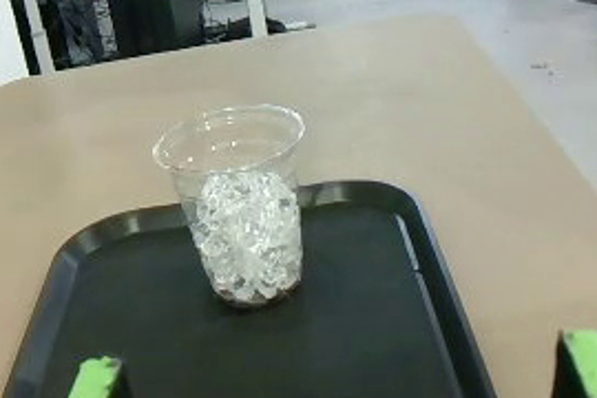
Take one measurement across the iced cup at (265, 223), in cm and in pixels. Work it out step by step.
Actual size ~ 11.2 cm
Endpoints: (216, 112), (293, 286)
Size in pixels = sqrt((293 - 216)**2 + (286 - 112)**2) = 190 px
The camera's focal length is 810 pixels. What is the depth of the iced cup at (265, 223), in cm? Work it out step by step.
Distance = focal length * actual size / size in pixels = 810 * 11.2 / 190 = 47.7 cm
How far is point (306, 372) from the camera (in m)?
0.408
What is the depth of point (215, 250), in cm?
45.0
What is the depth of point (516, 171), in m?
0.561
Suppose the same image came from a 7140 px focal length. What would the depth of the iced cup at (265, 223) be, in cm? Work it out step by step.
Distance = focal length * actual size / size in pixels = 7140 * 11.2 / 190 = 420.9 cm
